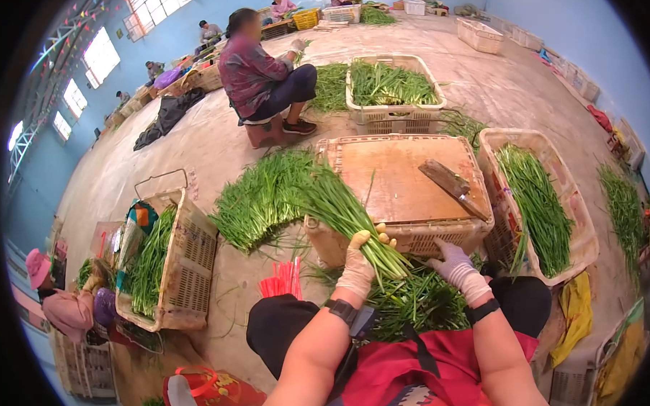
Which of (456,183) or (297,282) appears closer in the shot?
(456,183)

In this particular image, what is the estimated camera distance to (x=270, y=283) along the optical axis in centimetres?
92.1

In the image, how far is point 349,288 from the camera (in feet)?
1.431

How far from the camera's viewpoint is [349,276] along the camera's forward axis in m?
0.457

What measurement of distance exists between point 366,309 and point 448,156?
572mm

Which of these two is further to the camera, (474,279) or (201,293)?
(201,293)

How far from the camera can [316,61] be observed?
2.076 m

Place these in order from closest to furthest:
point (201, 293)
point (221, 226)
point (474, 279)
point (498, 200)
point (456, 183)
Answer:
point (474, 279), point (456, 183), point (498, 200), point (201, 293), point (221, 226)

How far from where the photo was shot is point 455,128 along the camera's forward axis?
1.223 meters

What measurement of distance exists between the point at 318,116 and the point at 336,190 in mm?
1060

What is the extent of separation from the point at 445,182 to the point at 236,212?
0.985m

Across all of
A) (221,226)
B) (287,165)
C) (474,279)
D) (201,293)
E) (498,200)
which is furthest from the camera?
(287,165)

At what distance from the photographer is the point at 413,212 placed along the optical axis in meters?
0.585

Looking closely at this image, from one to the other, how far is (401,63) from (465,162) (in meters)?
0.981

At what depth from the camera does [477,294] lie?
0.327 m

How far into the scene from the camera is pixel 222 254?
1.098 meters

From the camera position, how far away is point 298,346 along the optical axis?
34.7 cm

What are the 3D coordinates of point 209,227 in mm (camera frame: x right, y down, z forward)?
(-628, 127, 1082)

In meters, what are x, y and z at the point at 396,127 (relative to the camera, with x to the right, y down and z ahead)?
(0.348, -0.372, 1.004)

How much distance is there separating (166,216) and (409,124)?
1312 mm

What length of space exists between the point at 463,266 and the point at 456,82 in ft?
6.993

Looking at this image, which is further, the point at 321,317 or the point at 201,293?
the point at 201,293

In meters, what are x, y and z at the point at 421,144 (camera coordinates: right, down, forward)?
(0.331, -0.208, 0.701)
